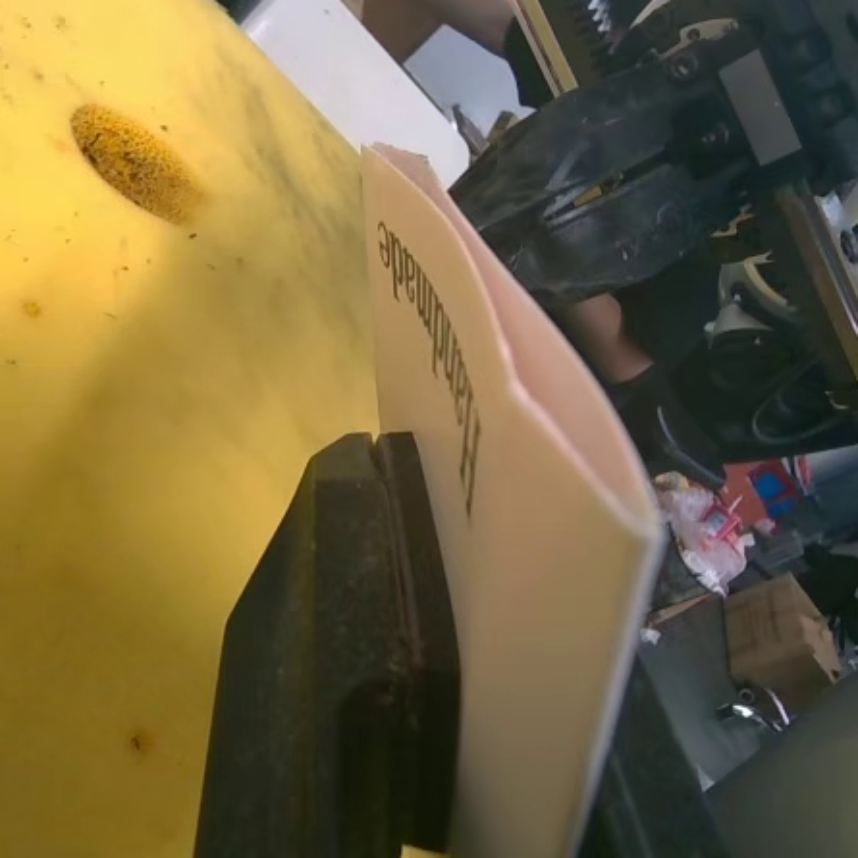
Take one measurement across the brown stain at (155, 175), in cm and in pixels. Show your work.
Physical size: about 4.2 cm
Edges: (71, 119), (201, 206)
Size in the image = sqrt((201 - 71)^2 + (206 - 119)^2) = 156 px
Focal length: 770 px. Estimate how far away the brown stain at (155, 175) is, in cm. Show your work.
Depth = focal length * physical size / size in the image = 770 * 4.2 / 156 = 20.7 cm
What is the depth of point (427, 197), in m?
0.07
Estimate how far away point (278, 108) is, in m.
0.30
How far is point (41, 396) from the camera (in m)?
0.14
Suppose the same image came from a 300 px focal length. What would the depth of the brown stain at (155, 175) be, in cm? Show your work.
Depth = focal length * physical size / size in the image = 300 * 4.2 / 156 = 8.1 cm
